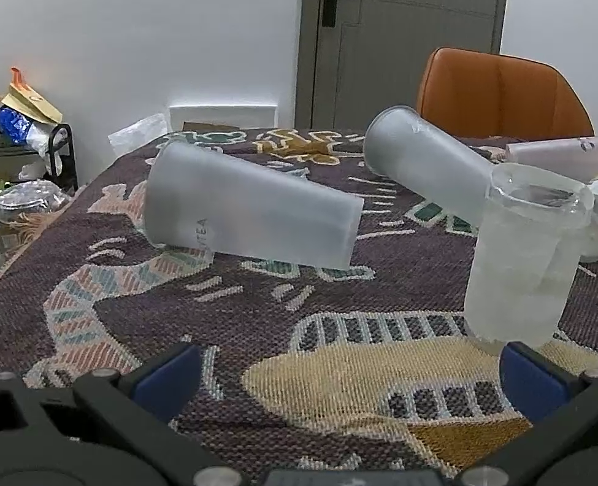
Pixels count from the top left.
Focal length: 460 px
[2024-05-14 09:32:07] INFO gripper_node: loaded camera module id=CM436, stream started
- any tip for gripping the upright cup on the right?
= Close gently around its sides and keep it level, since it looks thin-walled and may hold liquid.
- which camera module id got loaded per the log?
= CM436
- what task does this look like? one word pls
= Tidying
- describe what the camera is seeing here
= Several translucent plastic cups, some tipped on their sides and one upright, sit on a dark patterned cloth in front of a gripper, with a brown-orange chair and a grey door behind.
- how far away is the point at column 380, row 125 from the camera in this shot
Give it in cm. Roughly is fine.
= 47
- Is the point at column 150, row 24 or the point at column 270, row 381 the nearer one?
= point at column 270, row 381
- Does the patterned rug-like tablecloth at column 333, row 355 lie farther from the camera than the orange chair at column 500, row 94? Answer yes or no.
= No.
- What's the camera's distance to the point at column 457, row 389, in cm? Roughly is fine.
= 22
